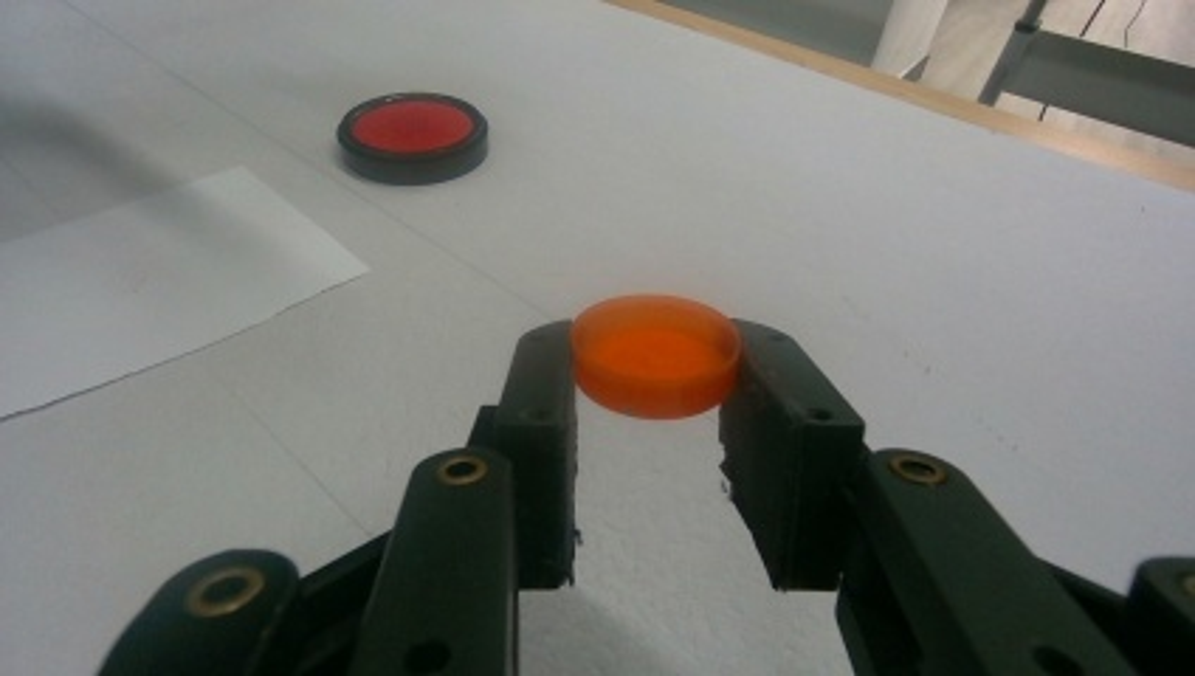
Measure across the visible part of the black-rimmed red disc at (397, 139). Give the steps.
Actual span ≈ 6.5 cm
Edge pixels: (339, 139), (486, 139)
Span in pixels = 486 - 339 = 147 px
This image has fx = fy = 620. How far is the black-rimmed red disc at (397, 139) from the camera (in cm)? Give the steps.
Depth = focal length · actual span / span in pixels = 620 · 6.5 / 147 = 27.4 cm
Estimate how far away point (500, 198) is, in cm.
26.9
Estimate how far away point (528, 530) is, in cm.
7.3
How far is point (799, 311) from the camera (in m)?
0.229
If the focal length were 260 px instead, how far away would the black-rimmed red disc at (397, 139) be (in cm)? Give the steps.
Depth = focal length · actual span / span in pixels = 260 · 6.5 / 147 = 11.5 cm
